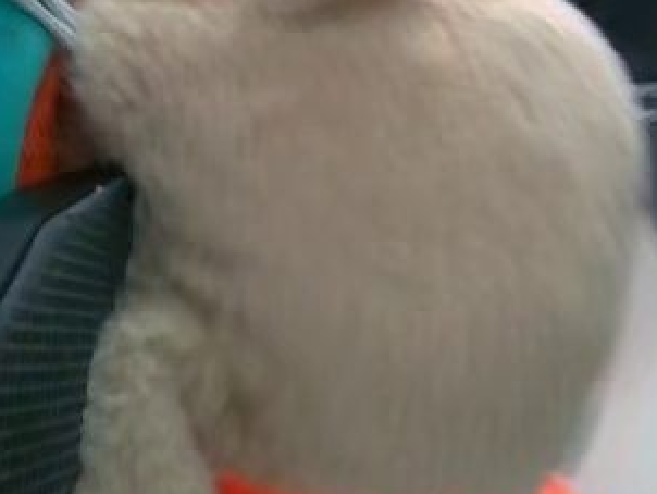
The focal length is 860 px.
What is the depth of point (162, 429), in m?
0.087
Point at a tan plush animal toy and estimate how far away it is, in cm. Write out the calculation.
Location: (360, 268)
Edge pixels: (132, 257), (630, 273)
Apparent size = sqrt((630 - 132)^2 + (273 - 257)^2) = 498 px
Physical size ≈ 5.5 cm
Distance = focal length * physical size / apparent size = 860 * 5.5 / 498 = 9.5 cm
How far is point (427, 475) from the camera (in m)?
0.092
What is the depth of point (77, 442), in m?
0.082
